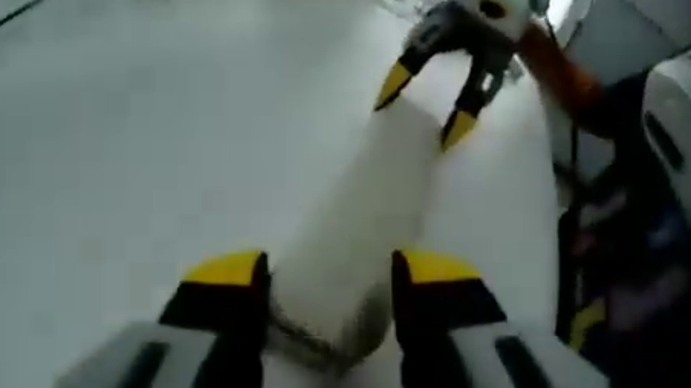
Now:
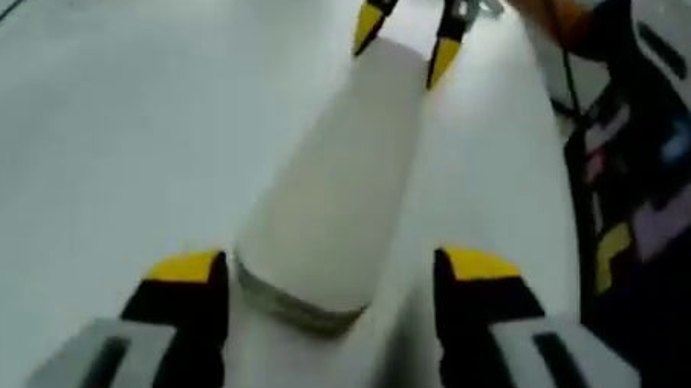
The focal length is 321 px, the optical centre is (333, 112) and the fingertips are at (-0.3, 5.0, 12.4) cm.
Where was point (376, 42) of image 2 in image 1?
[398, 100]
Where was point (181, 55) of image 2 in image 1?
[207, 81]
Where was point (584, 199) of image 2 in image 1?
[570, 271]
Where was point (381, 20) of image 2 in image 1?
[407, 80]
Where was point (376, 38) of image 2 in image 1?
[399, 97]
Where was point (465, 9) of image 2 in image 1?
[489, 84]
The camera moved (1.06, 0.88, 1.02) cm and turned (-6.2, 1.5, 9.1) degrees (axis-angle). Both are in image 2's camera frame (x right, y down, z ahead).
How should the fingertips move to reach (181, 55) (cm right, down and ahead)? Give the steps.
In image 1: (207, 81)
Lens distortion: too large to triangulate
Estimated depth ≈ 25.6 cm
Right of the camera ≈ -13.4 cm
Down from the camera ≈ -5.0 cm
From the fingertips = (right, down, depth) - fingertips = (-13.4, -5.0, 25.6) - (-0.3, 5.0, 12.4) = (-13.1, -10.0, 13.2) cm
Between the fingers? no
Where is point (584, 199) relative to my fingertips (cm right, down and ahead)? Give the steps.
In image 1: (570, 271)
Lens distortion: too large to triangulate
Estimated depth ≈ 19.1 cm
Right of the camera ≈ 20.1 cm
Down from the camera ≈ 7.0 cm
From the fingertips = (right, down, depth) - fingertips = (20.1, 7.0, 19.1) - (-0.3, 5.0, 12.4) = (20.4, 2.0, 6.7) cm
Between the fingers? no
